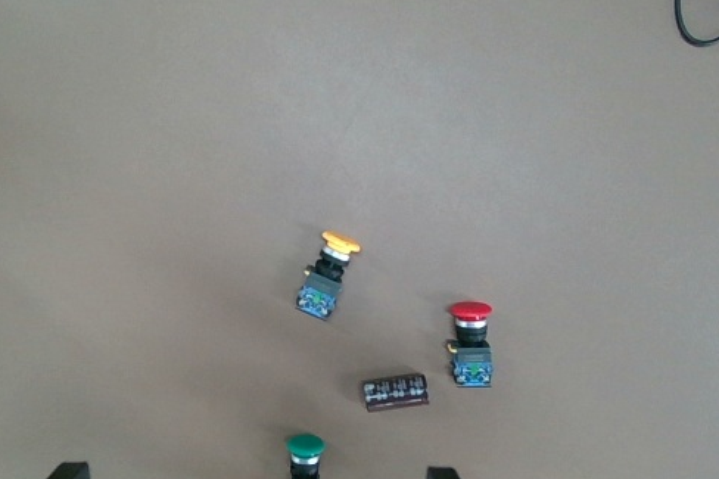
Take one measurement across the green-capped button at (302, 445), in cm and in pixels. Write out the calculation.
Physical size ≈ 3.7 cm
Edge pixels: (288, 445), (324, 445)
Size in the image = 324 − 288 = 36 px
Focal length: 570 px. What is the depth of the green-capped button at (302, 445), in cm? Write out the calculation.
Distance = focal length × physical size / size in the image = 570 × 3.7 / 36 = 58.6 cm
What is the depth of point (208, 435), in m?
0.604
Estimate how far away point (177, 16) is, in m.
0.554
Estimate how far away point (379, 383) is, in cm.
55.8
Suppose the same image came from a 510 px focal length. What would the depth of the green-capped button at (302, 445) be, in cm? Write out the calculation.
Distance = focal length × physical size / size in the image = 510 × 3.7 / 36 = 52.4 cm
